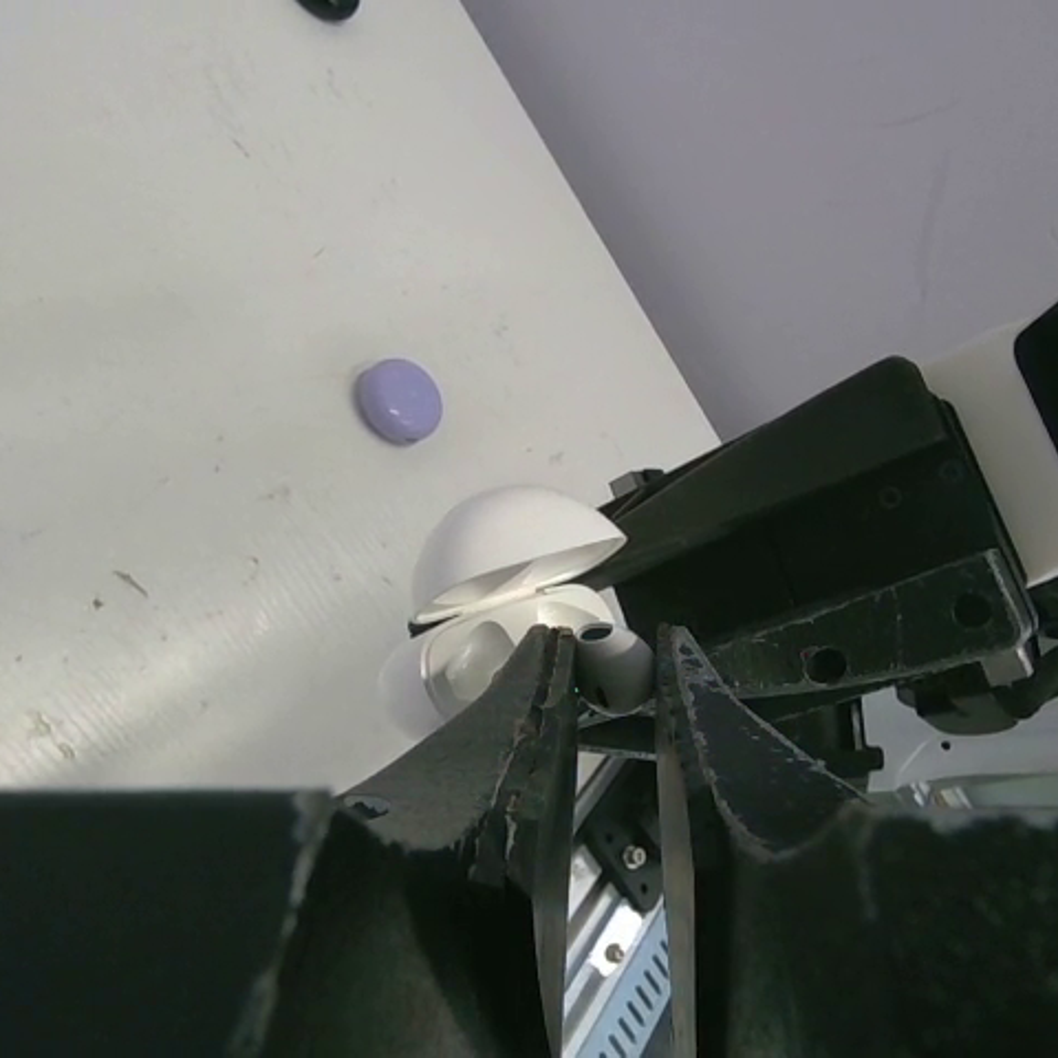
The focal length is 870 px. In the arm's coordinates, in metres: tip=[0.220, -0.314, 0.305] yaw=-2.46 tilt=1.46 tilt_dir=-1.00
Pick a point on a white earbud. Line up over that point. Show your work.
White earbud: pixel (611, 657)
Where the gripper would land: (74, 851)
Offset right in the image ≈ -0.004 m
Offset up in the image ≈ -0.005 m (measured in the arm's xy plane; from this camera angle, the point appears above the landing spot)
Image right, in the arm's axes = (cos(yaw), sin(yaw)) = (cos(-2.46), sin(-2.46)) = (-0.777, -0.630)
Image up, in the arm's axes = (-sin(yaw), cos(yaw)) = (0.630, -0.777)
Move = offset right × image right + offset up × image up = -0.004 × (-0.777, -0.630) + (-0.005) × (0.630, -0.777) = (0.000, 0.006) m
Goal = tip + move = (0.220, -0.314) + (0.000, 0.006) = (0.220, -0.308) m
Distance to move = √(0.000² + 0.006²) = 0.006 m
Lined up before the move (within 0.02 m)? 0.006 < 0.02, so yes
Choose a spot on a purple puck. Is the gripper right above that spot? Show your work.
Purple puck: pixel (397, 397)
Where the gripper would land: (74, 851)
Offset right in the image ≈ 0.082 m
Offset up in the image ≈ 0.252 m
Image right, in the arm's axes = (cos(yaw), sin(yaw)) = (cos(-2.46), sin(-2.46)) = (-0.777, -0.630)
Image up, in the arm's axes = (-sin(yaw), cos(yaw)) = (0.630, -0.777)
Move = offset right × image right + offset up × image up = 0.082 × (-0.777, -0.630) + 0.252 × (0.630, -0.777) = (0.095, -0.247) m
Goal = tip + move = (0.220, -0.314) + (0.095, -0.247) = (0.315, -0.561) m
Distance to move = √(0.095² + (-0.247)²) = 0.265 m
Lined up (within 0.02 m)? 0.265 ≥ 0.02, so no
